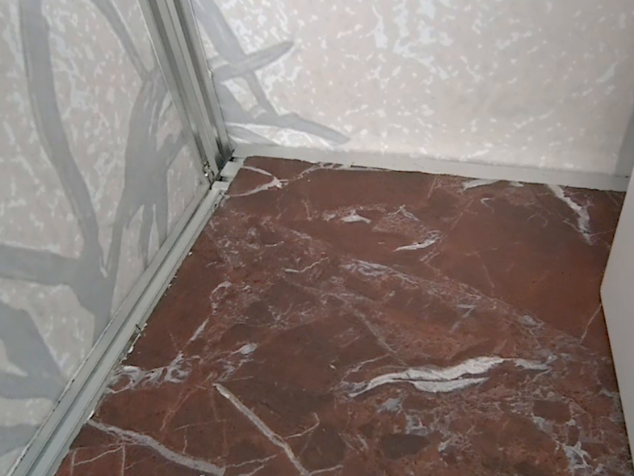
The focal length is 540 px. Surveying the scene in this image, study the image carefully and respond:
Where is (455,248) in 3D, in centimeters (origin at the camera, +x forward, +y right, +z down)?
(42.0, 10.5, 0.8)

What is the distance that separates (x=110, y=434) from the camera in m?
0.35

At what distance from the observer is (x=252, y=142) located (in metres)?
0.57

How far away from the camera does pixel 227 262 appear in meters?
0.44

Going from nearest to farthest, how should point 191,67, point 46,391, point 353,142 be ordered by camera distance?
point 46,391 → point 191,67 → point 353,142

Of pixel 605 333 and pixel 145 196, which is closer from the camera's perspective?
pixel 605 333

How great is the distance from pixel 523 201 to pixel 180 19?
0.33m

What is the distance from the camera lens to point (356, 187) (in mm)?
482

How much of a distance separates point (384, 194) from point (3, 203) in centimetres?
29.3

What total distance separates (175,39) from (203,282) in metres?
0.21

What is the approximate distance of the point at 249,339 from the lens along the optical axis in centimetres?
38.8

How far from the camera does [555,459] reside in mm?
303

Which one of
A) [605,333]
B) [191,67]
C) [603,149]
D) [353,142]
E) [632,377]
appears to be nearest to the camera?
[632,377]

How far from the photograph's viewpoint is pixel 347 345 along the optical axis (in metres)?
0.37

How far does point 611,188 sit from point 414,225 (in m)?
0.16

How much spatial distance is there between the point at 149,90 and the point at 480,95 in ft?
0.96

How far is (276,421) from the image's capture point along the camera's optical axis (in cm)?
34.1

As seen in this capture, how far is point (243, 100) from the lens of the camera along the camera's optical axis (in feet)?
1.79

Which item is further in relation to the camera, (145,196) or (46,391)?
(145,196)

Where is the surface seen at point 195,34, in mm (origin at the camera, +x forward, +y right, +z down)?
(502, -113, -173)

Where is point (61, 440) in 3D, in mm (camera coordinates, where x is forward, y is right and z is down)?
(363, -176, 131)

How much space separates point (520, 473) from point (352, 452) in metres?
0.09

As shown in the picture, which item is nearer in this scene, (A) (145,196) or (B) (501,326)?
(B) (501,326)
